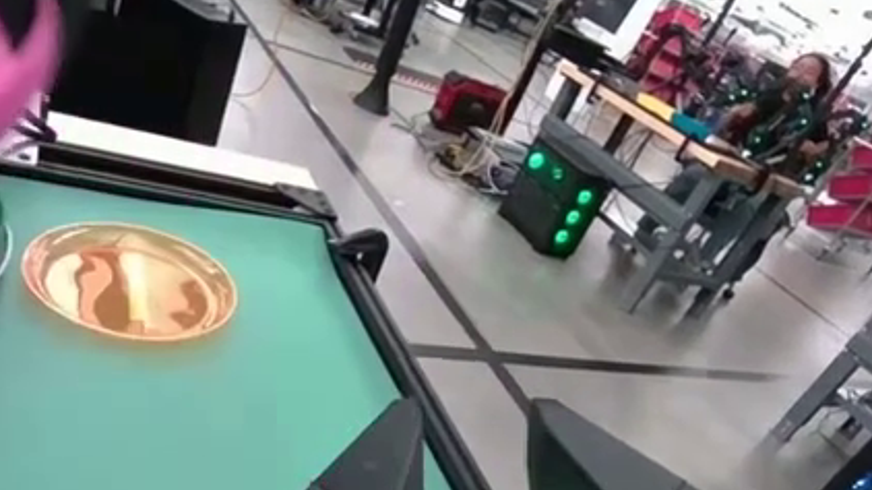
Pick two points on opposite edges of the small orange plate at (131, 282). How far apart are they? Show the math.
Real span ≈ 15.9 cm
Edges: (23, 273), (235, 292)
Apparent span = √((235 − 23)² + (292 − 273)²) = 213 px
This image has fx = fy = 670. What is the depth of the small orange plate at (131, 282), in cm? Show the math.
Distance from the camera = focal length × real span / apparent span = 670 × 15.9 / 213 = 50.0 cm
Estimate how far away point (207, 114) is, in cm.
280.2
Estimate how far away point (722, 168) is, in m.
3.261
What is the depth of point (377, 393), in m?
0.545
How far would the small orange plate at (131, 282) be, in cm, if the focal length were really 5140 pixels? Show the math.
Distance from the camera = focal length × real span / apparent span = 5140 × 15.9 / 213 = 383.7 cm
